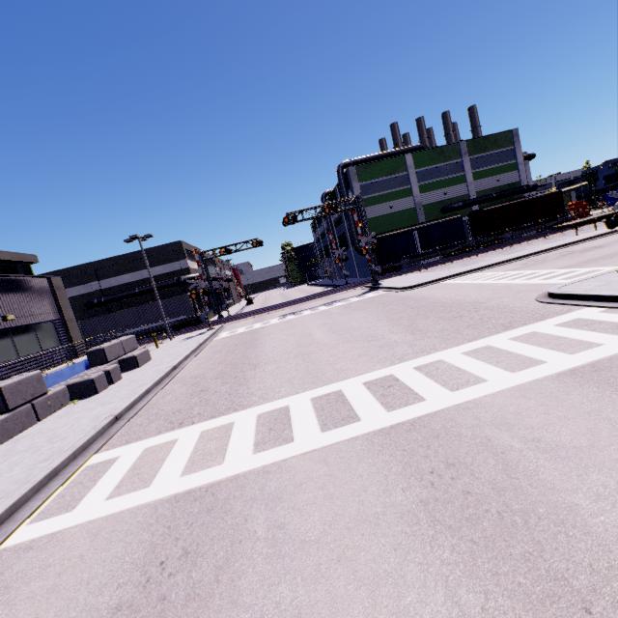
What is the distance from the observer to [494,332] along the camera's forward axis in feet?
30.3

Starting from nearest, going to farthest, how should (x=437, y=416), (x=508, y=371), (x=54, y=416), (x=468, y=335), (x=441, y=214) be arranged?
1. (x=437, y=416)
2. (x=508, y=371)
3. (x=468, y=335)
4. (x=54, y=416)
5. (x=441, y=214)

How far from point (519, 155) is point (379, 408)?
52.1 meters

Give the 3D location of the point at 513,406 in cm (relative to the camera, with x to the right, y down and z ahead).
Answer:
(354, 168, 536)

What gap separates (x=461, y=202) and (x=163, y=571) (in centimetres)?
4732

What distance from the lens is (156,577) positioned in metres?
3.78

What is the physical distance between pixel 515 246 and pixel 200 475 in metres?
39.1

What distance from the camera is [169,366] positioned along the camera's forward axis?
1594 cm

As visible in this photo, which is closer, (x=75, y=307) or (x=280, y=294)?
(x=75, y=307)

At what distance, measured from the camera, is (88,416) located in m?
10.6

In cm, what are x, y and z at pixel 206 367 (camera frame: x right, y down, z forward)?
(-493, 280, 1482)

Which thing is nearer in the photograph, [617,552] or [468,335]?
[617,552]

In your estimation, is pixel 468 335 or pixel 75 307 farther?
pixel 75 307

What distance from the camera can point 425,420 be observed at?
5.62m

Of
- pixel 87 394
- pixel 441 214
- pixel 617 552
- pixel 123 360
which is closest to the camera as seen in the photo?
pixel 617 552

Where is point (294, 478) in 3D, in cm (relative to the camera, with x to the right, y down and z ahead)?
(-22, 272, 496)

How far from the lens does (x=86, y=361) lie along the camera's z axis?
16766mm

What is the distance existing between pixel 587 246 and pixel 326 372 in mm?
23033

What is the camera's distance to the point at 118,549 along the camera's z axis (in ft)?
14.5

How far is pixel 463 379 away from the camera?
6.84 m

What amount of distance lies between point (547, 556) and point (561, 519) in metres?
0.51

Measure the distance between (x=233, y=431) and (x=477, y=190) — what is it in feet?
158

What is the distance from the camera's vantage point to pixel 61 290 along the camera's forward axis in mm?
18594
